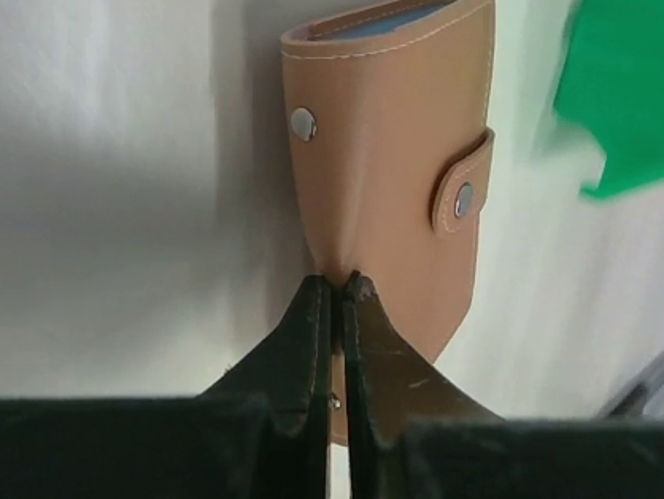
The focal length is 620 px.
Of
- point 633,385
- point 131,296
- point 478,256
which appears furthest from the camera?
point 633,385

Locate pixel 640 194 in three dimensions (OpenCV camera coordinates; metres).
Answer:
(0.198, -0.035, 0.394)

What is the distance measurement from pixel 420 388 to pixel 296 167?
6.4cm

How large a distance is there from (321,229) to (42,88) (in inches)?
2.44

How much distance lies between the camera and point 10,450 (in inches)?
1.32

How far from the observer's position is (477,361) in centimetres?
29.8

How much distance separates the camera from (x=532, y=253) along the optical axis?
0.295 meters

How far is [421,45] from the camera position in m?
0.133

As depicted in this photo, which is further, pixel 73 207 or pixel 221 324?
pixel 221 324

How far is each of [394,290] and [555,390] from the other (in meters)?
0.311

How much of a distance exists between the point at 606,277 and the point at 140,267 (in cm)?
35.3

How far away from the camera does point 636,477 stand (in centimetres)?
3.2

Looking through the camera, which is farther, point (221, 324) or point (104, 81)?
point (221, 324)

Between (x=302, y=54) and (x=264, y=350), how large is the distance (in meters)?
0.057

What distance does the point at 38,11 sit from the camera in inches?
3.76

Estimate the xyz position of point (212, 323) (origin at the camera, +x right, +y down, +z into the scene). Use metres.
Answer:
(-0.029, 0.018, 0.154)

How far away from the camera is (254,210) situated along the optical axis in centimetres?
14.9

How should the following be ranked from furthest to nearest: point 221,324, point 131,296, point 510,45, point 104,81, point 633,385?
point 633,385 > point 510,45 > point 221,324 > point 131,296 > point 104,81

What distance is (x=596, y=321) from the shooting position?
43.4 cm

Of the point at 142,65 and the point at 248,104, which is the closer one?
the point at 142,65

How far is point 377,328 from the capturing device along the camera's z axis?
0.357 feet

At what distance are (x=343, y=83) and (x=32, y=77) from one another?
56 mm

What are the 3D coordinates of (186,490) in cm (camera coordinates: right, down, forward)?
(-0.7, 1.2, 3.2)
